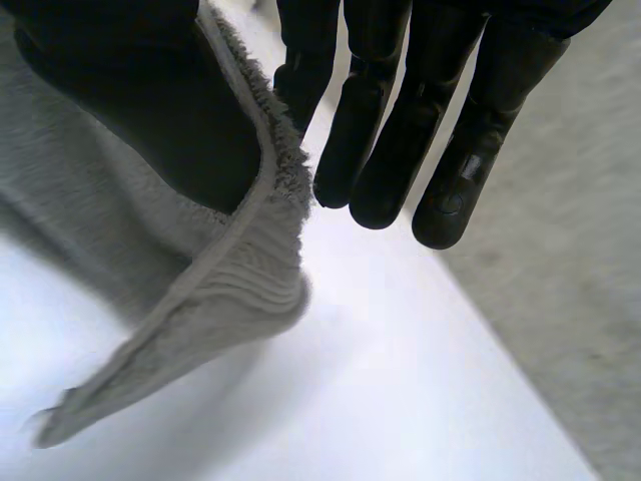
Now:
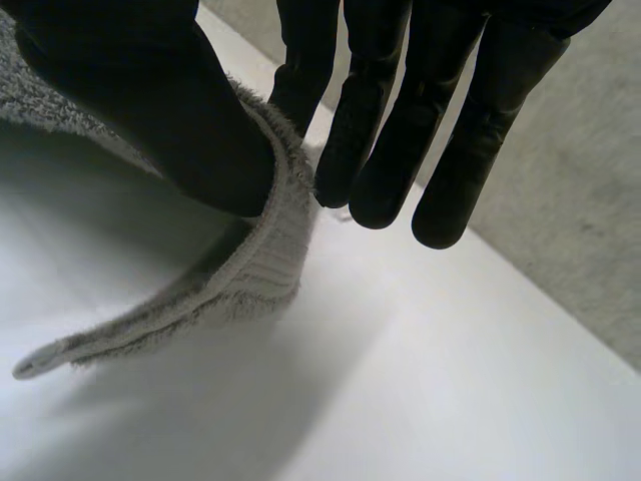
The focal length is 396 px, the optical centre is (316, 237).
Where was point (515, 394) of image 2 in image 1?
out of view
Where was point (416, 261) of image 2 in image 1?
[426, 354]
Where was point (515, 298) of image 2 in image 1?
[512, 404]
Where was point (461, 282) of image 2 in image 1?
[463, 380]
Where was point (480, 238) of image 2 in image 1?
[494, 338]
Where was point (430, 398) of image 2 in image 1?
out of view
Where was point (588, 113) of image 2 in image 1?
[615, 256]
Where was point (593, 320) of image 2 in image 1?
[585, 442]
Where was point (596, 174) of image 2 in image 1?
[612, 312]
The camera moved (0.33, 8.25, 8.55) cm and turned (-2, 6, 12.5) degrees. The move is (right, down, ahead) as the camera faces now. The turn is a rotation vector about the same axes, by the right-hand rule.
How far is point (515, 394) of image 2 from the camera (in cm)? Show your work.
In image 1: out of view, so can't triangulate
Depth: about 40.1 cm
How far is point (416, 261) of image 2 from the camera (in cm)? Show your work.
In image 1: (426, 354)
Lens distortion: small
Without the rotation = (426, 354) rotated by (2, -6, -12.5) degrees = (402, 315)
Parallax in y = 315 - 261 = 54 px
Pixels from centre = 315 - 237 = 78 px
Depth = (focal length * move down - pixels from centre * move ahead) / parallax = (396 * 8.25 - 78 * 8.55) / 54 = (3267 - 666.9) / 54 = 2600.1 / 54 = 48.1 cm
